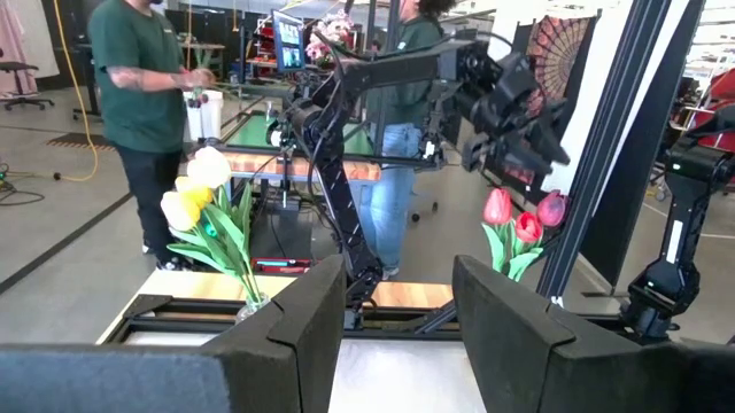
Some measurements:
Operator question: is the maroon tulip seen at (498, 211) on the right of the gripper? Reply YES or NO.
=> YES
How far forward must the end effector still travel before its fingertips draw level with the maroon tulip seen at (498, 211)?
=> 36.9 cm
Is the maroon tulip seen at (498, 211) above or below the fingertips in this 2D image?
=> above
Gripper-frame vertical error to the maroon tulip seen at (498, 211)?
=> 11.6 cm down
